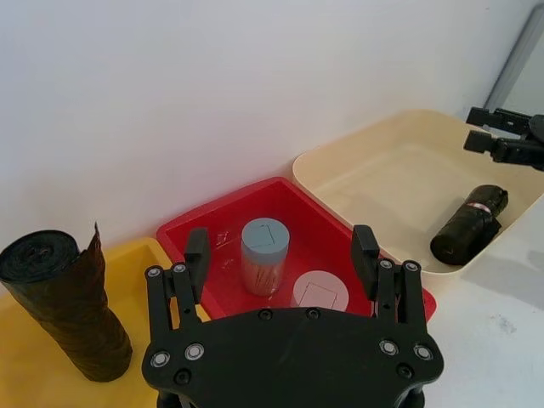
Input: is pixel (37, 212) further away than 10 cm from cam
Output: yes
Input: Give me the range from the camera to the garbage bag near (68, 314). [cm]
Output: 22.7 cm
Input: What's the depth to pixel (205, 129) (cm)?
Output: 34.6 cm
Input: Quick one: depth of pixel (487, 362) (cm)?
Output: 34.2 cm
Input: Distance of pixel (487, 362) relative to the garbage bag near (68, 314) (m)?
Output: 0.389 m
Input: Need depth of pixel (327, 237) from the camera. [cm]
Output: 38.8 cm
